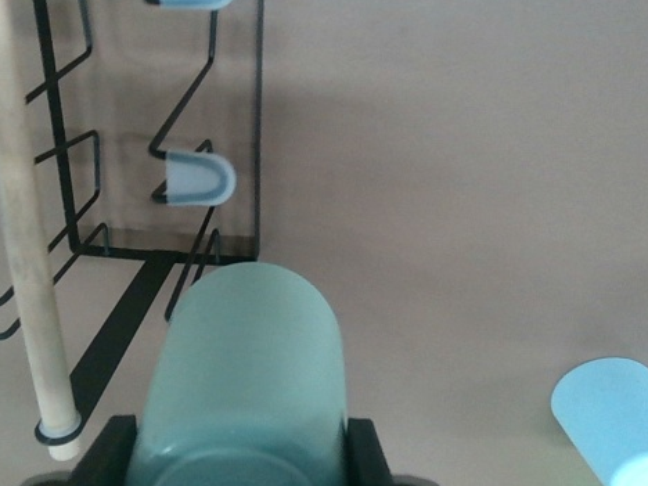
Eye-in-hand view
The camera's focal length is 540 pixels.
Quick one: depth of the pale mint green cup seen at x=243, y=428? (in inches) I'd estimate 4.8 in.
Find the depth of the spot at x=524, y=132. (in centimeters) 33.5 cm or so.
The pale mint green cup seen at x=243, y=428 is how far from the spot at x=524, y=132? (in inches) 10.9 in
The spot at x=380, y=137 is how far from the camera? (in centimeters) Approximately 33.7 cm.
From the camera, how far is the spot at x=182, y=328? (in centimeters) It's 17.5 cm away.
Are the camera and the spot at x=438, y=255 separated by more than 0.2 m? Yes
